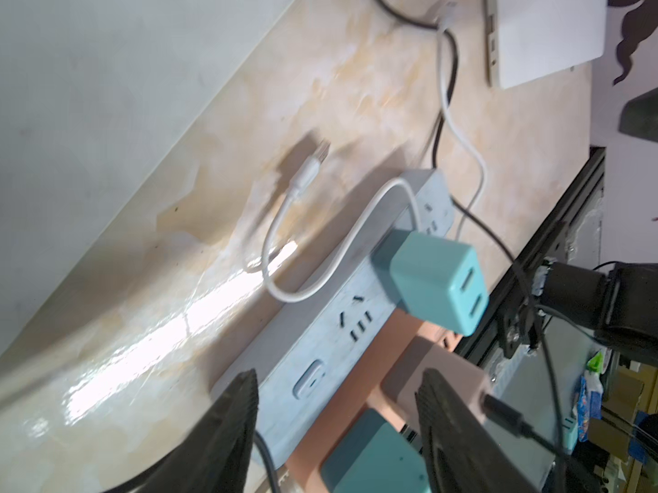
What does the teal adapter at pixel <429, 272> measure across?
4.1 cm or so.
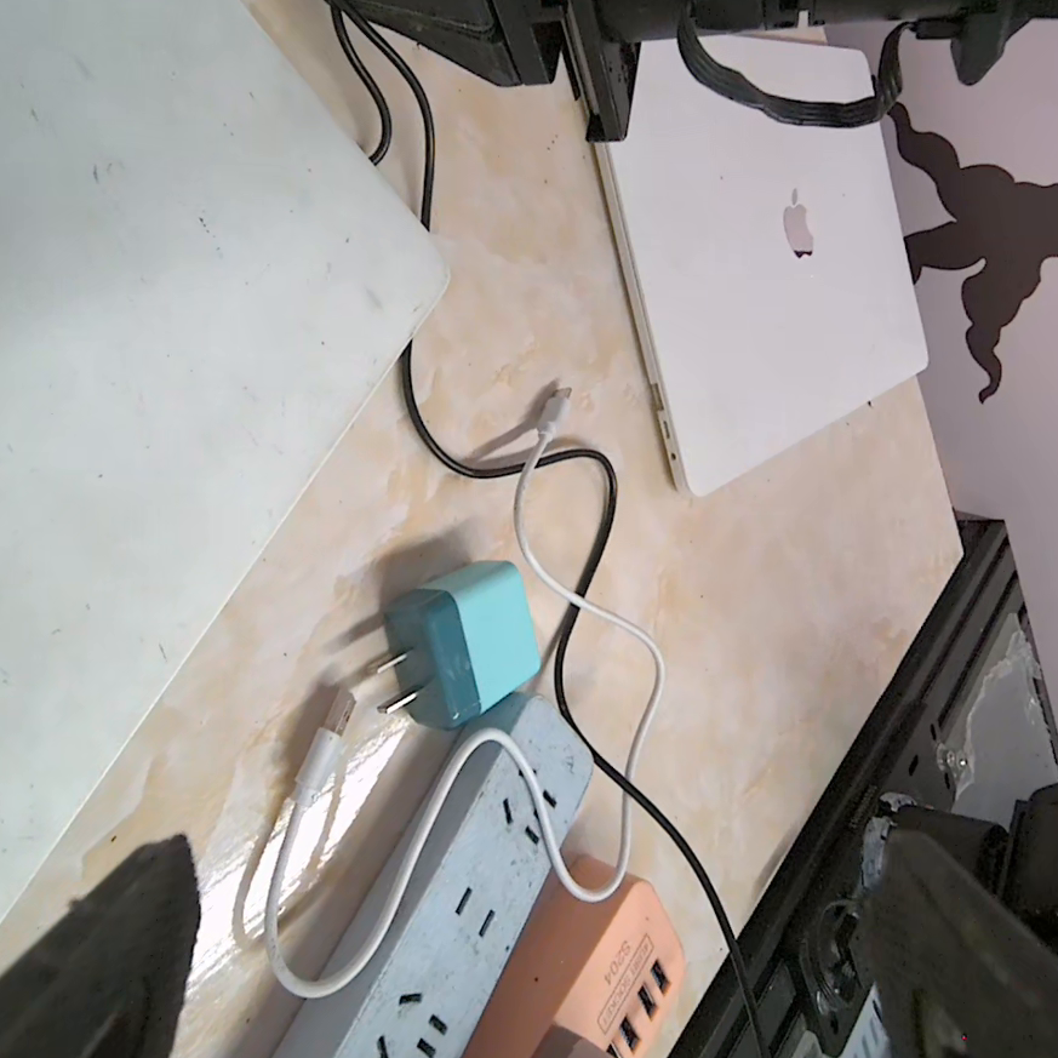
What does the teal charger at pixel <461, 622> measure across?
4.8 cm or so.
